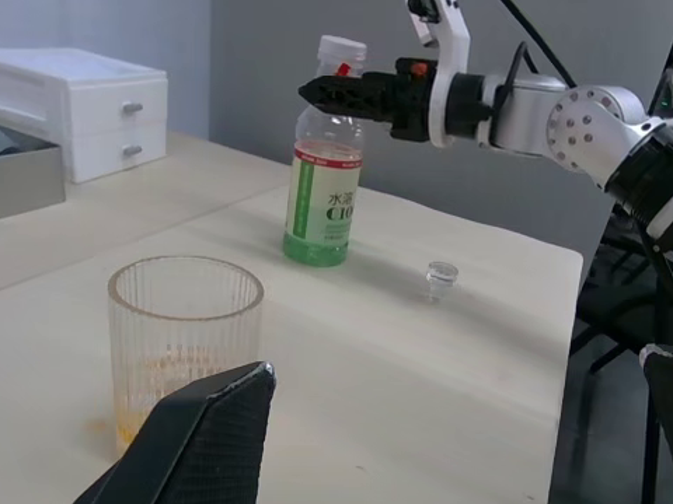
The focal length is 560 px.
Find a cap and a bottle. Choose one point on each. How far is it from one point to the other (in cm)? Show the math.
Cap: at (334, 48), depth: about 45.3 cm
Bottle: at (328, 140), depth: about 47.5 cm
Offset in the image plane: about 7.0 cm
Depth offset = 47.5 - 45.3 = 2.2 cm
Distance = sqrt(offset in the image plane^2 + depth offset^2) = sqrt(7.0^2 + 2.2^2) = 7.3 cm
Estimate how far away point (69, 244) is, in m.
0.46
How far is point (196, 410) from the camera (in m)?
0.07
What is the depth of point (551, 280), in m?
0.61
